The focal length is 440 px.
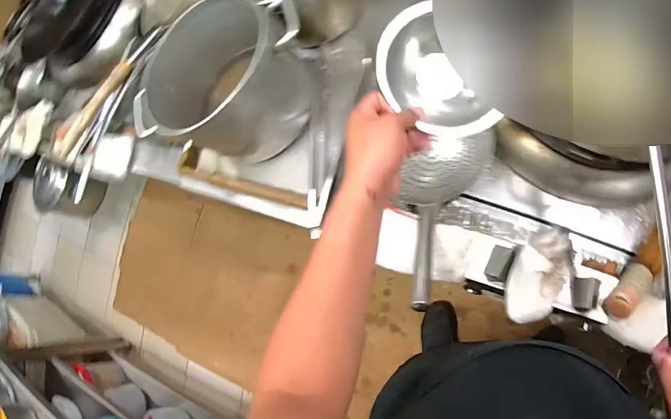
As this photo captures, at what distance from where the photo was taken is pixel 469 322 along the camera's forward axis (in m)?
1.414

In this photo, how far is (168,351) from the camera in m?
1.762

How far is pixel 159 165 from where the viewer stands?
99.0cm

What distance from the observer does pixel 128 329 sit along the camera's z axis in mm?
1893

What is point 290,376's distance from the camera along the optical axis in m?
0.389

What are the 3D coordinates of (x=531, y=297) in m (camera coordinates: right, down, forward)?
(0.293, 0.131, 0.602)

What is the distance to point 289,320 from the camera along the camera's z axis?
0.425 m

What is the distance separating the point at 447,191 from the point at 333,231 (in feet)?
1.332

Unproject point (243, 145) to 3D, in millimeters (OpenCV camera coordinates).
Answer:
(-194, -133, 891)

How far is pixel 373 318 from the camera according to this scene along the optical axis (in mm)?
1556

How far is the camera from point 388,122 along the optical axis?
0.477m

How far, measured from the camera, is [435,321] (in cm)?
136.0

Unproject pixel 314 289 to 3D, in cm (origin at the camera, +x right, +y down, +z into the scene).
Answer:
(-2.2, 7.8, 43.3)
